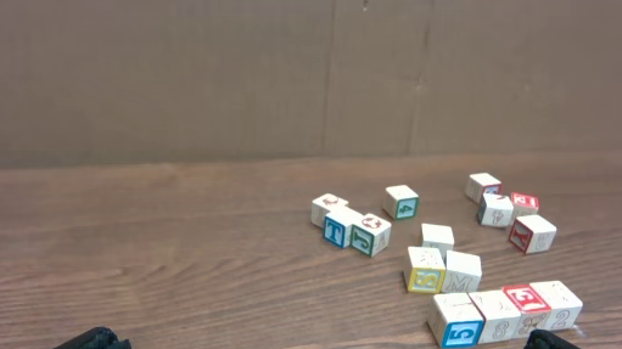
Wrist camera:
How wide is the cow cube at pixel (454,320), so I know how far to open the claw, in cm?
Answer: roughly 4.1 cm
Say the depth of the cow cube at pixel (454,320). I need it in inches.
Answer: roughly 11.8 in
